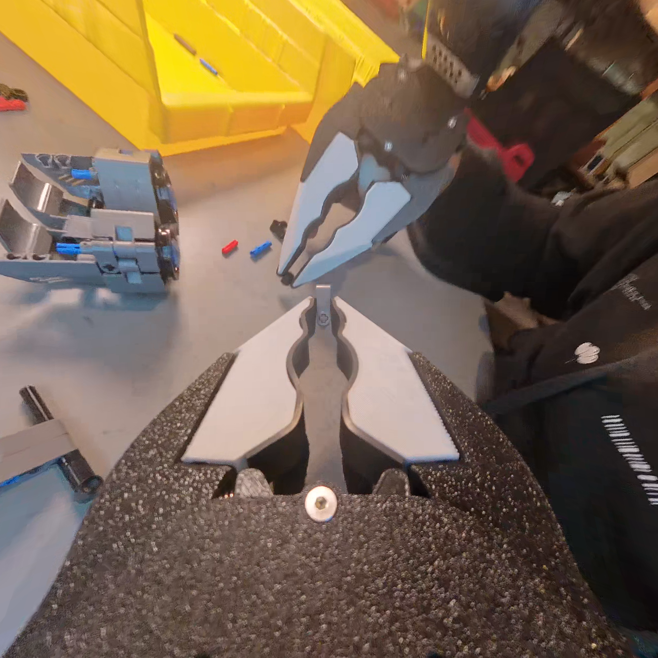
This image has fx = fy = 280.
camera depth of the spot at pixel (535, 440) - 8 inches
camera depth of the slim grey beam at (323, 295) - 5 inches
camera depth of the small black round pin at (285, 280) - 8 inches
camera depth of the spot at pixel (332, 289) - 10 inches
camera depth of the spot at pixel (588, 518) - 7 inches
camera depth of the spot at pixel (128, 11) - 6 inches
